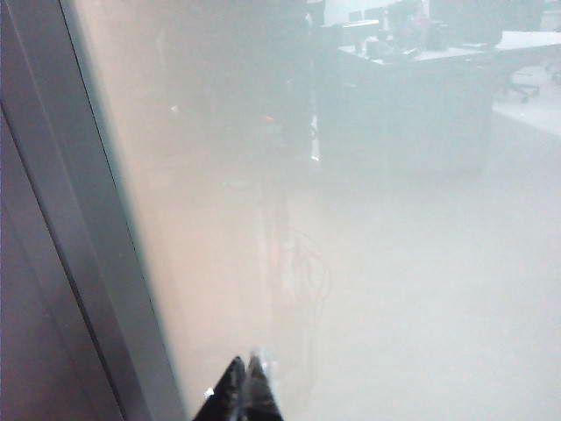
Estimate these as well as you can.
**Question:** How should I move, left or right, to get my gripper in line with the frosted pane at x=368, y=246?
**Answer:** right

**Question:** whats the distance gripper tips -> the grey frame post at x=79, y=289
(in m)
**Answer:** 0.302

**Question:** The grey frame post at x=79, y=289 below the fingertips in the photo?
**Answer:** no

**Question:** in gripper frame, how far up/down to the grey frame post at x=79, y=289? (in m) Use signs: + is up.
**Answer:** -0.157

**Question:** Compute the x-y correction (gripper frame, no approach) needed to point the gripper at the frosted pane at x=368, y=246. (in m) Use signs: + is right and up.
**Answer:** 0.074, -0.117

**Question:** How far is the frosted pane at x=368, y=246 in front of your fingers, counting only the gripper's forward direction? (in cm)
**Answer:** 20.5

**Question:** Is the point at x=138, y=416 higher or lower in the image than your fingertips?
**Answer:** lower

